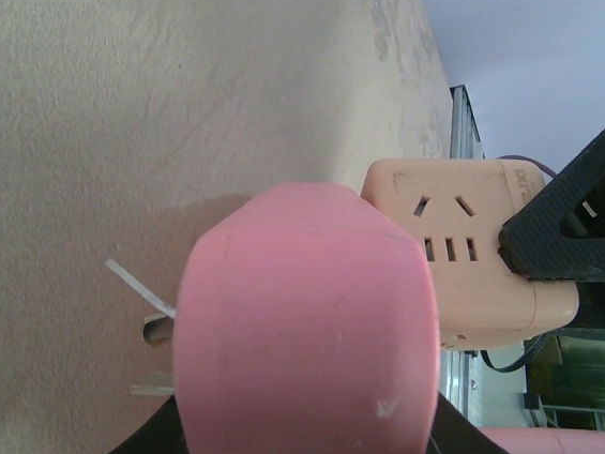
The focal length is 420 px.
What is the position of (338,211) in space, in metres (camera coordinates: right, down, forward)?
(0.007, -0.003, 0.081)

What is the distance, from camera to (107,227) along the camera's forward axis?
0.115 m

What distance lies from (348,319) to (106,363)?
0.264 ft

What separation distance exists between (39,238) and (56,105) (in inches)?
1.38

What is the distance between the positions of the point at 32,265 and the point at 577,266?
13.9cm

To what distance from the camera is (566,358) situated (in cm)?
395.6

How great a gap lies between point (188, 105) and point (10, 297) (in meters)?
0.085

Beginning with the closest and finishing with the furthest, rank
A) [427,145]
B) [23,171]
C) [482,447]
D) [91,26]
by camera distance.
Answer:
[482,447] < [23,171] < [91,26] < [427,145]

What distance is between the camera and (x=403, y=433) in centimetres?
6.0

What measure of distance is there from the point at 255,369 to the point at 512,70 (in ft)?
2.322

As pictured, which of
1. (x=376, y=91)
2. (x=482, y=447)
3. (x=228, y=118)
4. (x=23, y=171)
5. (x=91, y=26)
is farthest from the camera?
(x=376, y=91)

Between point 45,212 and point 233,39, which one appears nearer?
point 45,212

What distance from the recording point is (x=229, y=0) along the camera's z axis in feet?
0.576

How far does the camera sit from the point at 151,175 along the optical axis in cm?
13.0

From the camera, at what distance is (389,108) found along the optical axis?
0.339m

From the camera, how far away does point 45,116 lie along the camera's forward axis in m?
0.104

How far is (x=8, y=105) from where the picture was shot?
0.318ft

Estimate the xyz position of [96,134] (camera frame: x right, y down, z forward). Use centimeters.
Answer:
(-5.7, -2.6, 11.6)

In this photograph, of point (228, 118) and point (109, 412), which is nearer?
point (109, 412)

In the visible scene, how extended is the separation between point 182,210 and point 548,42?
0.640 m

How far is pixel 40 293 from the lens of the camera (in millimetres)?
98

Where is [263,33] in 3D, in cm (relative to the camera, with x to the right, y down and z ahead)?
(-1.8, -9.0, 19.5)
